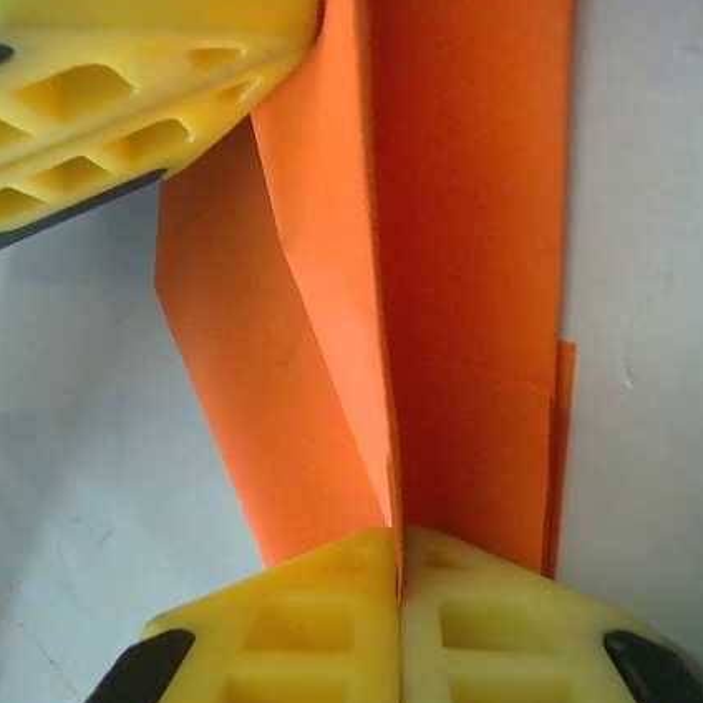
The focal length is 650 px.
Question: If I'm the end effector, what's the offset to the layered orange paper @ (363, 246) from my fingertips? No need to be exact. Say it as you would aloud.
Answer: left: zero centimetres; up: four centimetres; forward: one centimetre

